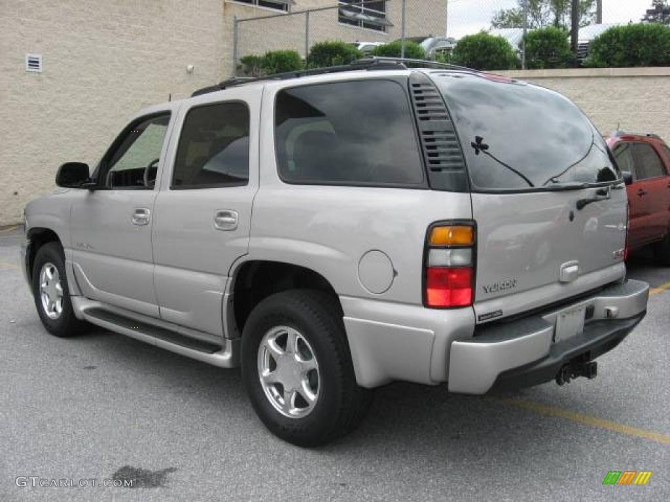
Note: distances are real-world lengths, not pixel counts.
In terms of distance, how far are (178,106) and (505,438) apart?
2.92 metres

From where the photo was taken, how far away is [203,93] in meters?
4.44

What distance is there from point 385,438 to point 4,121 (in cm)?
1274

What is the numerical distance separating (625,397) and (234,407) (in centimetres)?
250

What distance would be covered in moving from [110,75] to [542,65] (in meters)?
9.75

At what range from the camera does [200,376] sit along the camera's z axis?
4.76 metres

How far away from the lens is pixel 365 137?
3.32 m

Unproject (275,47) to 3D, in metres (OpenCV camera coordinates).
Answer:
(-1.60, -5.46, 17.98)

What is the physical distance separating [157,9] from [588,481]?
15164 millimetres

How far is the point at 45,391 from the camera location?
14.6 feet

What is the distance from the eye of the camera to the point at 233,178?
12.8ft

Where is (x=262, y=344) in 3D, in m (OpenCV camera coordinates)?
(-0.40, 0.52, 3.70)

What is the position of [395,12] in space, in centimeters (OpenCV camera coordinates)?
(198, -782, 2195)

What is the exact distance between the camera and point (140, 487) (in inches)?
125

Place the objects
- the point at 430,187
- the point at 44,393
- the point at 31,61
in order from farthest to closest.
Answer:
1. the point at 31,61
2. the point at 44,393
3. the point at 430,187

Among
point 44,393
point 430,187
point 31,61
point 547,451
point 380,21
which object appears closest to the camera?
point 430,187

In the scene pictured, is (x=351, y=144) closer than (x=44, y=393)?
Yes

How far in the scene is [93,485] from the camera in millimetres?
3205

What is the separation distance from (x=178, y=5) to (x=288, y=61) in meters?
2.92

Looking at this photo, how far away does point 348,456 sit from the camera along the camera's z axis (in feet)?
11.5

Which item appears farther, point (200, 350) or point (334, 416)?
point (200, 350)

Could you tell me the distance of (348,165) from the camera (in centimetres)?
336
